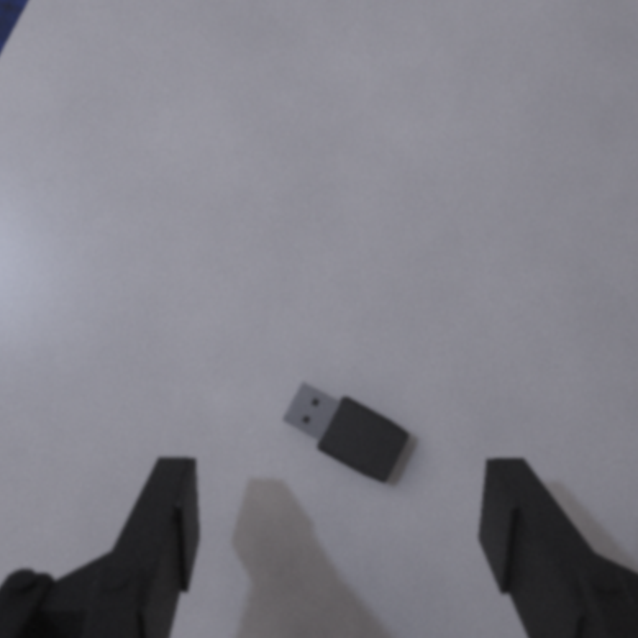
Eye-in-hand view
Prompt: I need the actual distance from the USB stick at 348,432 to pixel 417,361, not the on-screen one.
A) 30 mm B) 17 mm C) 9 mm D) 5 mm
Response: A) 30 mm

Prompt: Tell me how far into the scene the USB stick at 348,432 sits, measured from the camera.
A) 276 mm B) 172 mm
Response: B) 172 mm

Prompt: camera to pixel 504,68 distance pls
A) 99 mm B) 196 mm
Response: B) 196 mm

